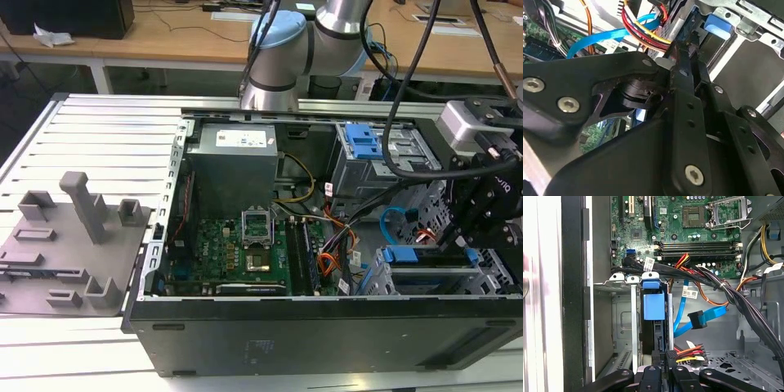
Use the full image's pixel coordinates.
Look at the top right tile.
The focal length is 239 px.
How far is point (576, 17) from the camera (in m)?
0.301
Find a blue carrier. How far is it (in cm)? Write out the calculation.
Location: (718, 25)
Endpoints: (705, 20), (730, 33)
Apparent size = √((730 − 705)² + (33 − 20)²) = 28 px
Physical size ≈ 1.7 cm
Distance = focal length × physical size / apparent size = 239 × 1.7 / 28 = 14.5 cm
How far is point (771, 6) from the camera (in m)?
0.124
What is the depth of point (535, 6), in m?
0.188
